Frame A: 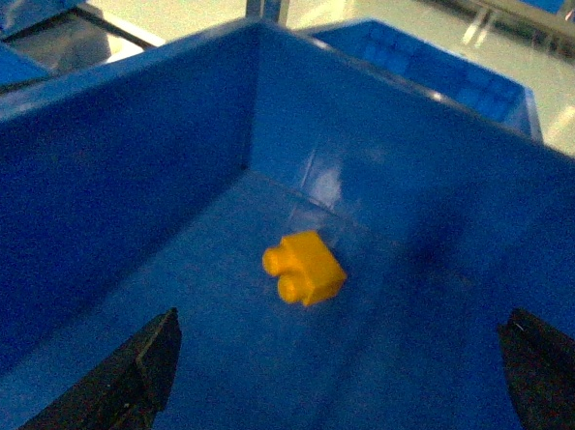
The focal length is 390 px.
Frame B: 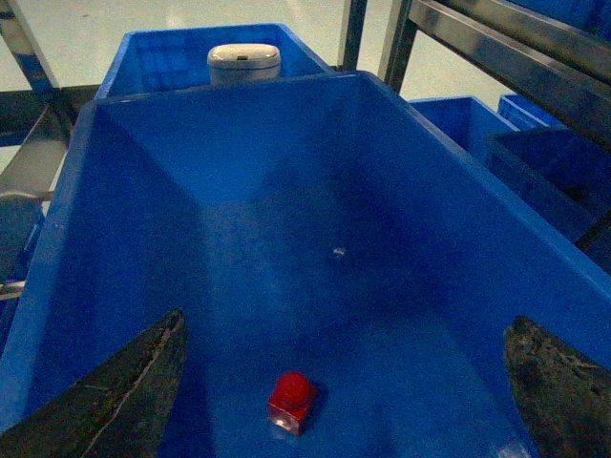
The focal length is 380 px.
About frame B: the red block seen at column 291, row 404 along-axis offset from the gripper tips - 4.5 inches
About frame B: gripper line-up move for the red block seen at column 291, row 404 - left 1.1 inches, then down 7.7 inches
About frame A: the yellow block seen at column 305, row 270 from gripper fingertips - 9.8 inches
